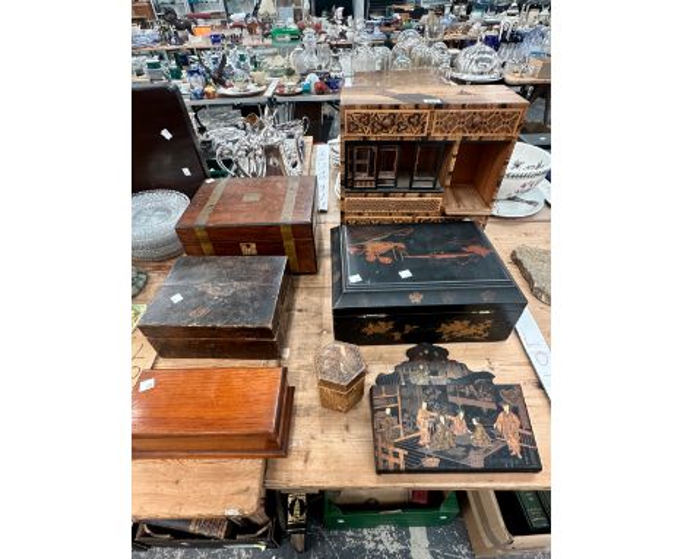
What's the span of the lacquer box with gold decoration at <420, 284> along its longest direction (m)? A rough figure will do. Reply in plain English. -> That's around 0.36 m.
